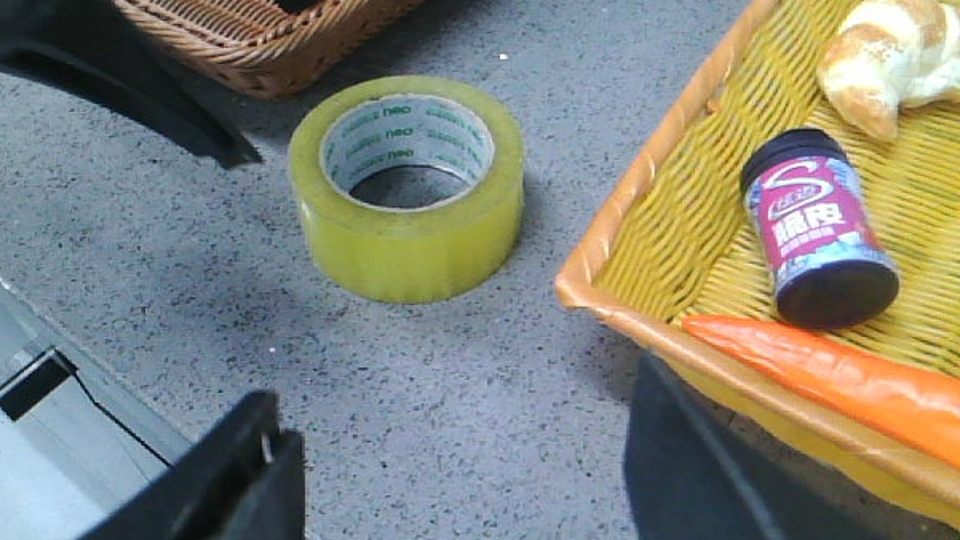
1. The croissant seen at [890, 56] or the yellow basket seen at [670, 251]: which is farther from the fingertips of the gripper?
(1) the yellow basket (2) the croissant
2
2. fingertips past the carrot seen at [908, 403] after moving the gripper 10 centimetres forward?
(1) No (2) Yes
1
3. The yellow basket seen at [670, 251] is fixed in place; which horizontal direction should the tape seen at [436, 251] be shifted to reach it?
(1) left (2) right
2
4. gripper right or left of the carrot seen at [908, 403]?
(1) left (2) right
1
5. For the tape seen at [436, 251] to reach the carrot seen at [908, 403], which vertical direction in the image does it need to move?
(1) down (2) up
1
